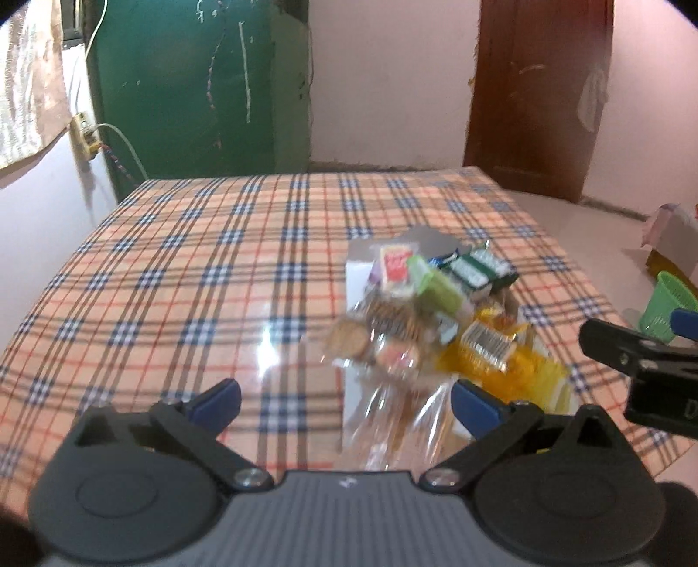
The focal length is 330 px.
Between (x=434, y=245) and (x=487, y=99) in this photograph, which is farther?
(x=487, y=99)

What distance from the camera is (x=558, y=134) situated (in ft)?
4.740

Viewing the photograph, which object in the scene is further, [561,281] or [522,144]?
[522,144]

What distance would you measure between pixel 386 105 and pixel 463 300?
5.046ft

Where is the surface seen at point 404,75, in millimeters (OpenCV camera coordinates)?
(283, -1142, 1307)

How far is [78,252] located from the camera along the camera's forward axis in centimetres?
41.9

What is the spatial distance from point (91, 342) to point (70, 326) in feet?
0.187

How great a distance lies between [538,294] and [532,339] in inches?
6.11

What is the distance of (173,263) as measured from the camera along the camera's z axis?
40.6 centimetres

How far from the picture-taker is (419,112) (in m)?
1.451

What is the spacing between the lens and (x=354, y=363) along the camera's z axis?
223 millimetres

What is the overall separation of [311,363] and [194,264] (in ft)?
0.770

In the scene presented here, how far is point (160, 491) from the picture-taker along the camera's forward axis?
4.8 cm

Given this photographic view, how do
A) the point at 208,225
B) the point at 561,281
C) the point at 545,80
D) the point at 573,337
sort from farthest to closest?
the point at 545,80 → the point at 208,225 → the point at 561,281 → the point at 573,337

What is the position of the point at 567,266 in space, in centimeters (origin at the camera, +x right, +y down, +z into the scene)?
(34.4, -6.1, 42.3)

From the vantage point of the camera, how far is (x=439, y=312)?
0.268m

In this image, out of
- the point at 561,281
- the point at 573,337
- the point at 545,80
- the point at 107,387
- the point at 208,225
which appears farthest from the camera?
the point at 545,80

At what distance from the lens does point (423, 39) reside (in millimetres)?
1165

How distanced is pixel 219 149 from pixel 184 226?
0.441m

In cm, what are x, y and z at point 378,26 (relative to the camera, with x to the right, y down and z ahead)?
(14.4, -132.6, 112.0)

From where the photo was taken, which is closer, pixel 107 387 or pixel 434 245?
pixel 107 387

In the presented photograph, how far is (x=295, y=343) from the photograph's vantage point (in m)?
0.313

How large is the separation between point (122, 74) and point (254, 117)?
0.480 meters
